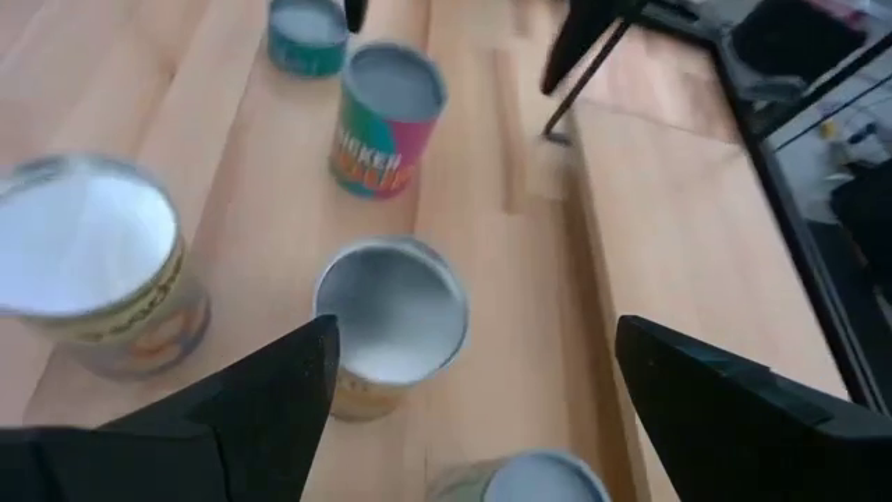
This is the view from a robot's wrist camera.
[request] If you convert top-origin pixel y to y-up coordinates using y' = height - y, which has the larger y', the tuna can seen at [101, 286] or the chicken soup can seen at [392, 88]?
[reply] the chicken soup can
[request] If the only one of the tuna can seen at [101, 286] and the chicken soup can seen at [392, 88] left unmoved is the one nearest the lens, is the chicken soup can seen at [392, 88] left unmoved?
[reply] no
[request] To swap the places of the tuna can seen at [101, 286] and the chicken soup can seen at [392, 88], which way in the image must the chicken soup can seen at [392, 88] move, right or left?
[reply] left
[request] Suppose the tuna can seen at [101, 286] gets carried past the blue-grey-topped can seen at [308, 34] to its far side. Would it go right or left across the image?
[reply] right
